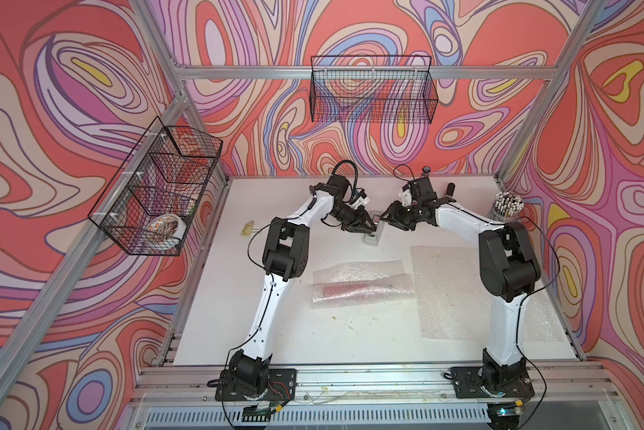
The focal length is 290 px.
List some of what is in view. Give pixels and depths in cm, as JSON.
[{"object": "tape roll in basket", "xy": [164, 224], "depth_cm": 73.6}, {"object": "aluminium front rail", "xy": [418, 399], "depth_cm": 73.4}]
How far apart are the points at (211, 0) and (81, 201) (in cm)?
59.8
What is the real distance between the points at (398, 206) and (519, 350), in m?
0.47
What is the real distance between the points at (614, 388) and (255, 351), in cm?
90.4
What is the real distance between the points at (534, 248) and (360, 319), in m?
0.69
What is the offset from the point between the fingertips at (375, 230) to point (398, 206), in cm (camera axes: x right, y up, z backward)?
6.6, 8.2, 8.7
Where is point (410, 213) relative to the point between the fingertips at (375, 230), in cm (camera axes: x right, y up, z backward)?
9.4, 6.2, 12.6
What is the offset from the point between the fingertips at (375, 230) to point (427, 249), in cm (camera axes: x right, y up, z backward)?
17.9, -6.7, -0.5
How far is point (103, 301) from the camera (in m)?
0.66
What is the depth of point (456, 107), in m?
1.04
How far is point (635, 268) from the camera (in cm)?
67.6
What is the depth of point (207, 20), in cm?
81.6
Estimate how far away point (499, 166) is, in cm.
123.6
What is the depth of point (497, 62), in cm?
92.0
